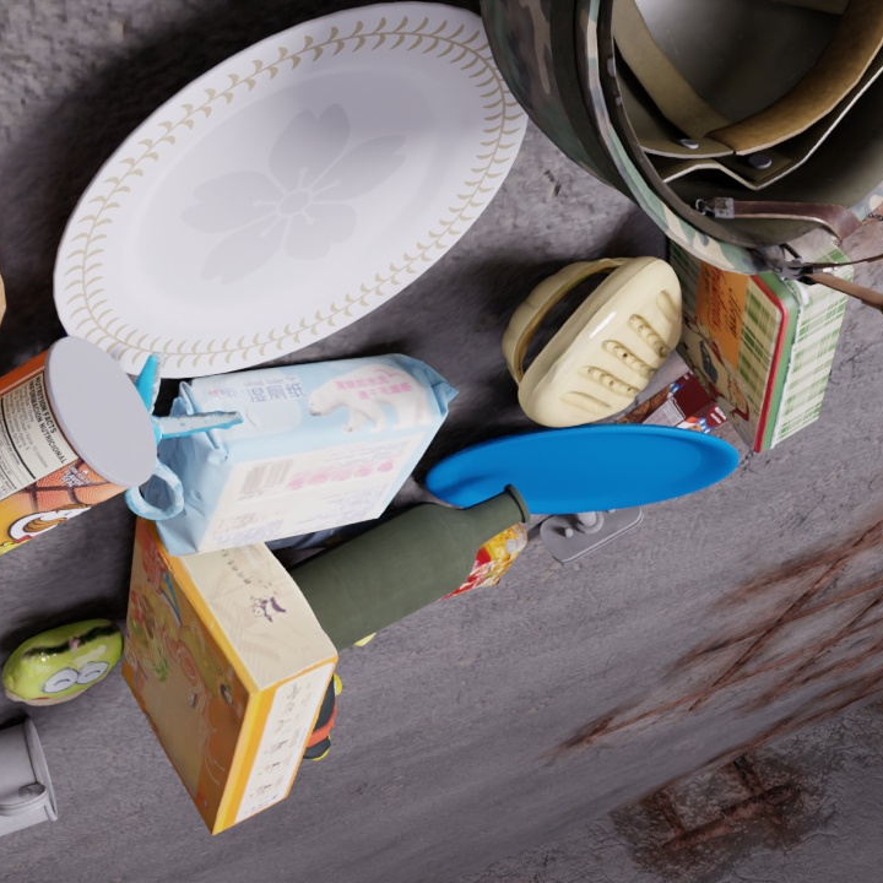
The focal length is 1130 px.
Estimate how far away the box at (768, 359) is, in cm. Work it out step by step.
Endpoints: (759, 274), (759, 452)
Actual span ≈ 11.3 cm
Apparent span = 452 - 274 = 178 px
Distance from the camera = focal length · actual span / apparent span = 1130 · 11.3 / 178 = 71.7 cm
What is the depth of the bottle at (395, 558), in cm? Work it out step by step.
Endpoints: (311, 611), (524, 501)
Actual span ≈ 17.5 cm
Apparent span = √((524 - 311)² + (611 - 501)²) = 240 px
Distance from the camera = focal length · actual span / apparent span = 1130 · 17.5 / 240 = 82.4 cm
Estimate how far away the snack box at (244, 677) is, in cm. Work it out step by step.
Endpoints: (137, 522), (288, 794)
Actual span ≈ 20.7 cm
Apparent span = √((288 - 137)² + (794 - 522)²) = 311 px
Distance from the camera = focal length · actual span / apparent span = 1130 · 20.7 / 311 = 75.2 cm
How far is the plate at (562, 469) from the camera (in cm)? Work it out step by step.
Endpoints: (423, 483), (737, 455)
Actual span ≈ 23.4 cm
Apparent span = √((737 - 423)² + (483 - 455)²) = 315 px
Distance from the camera = focal length · actual span / apparent span = 1130 · 23.4 / 315 = 83.9 cm
